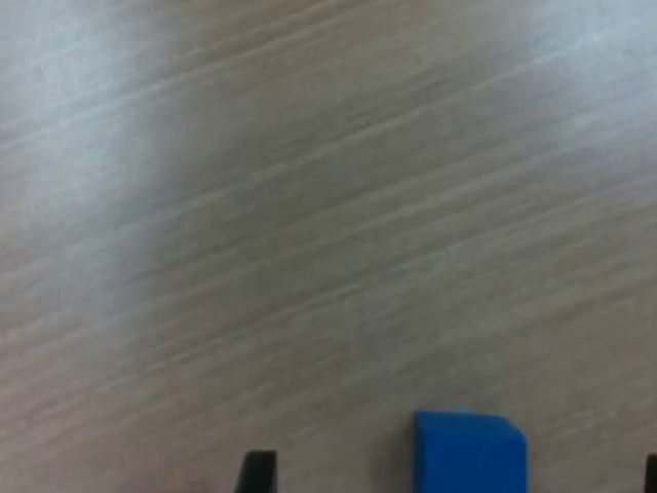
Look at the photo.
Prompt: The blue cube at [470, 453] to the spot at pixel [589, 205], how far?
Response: 8.3 cm

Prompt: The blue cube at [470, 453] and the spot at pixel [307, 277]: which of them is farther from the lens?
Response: The spot at pixel [307, 277]

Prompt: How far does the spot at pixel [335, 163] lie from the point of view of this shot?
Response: 19.0 cm

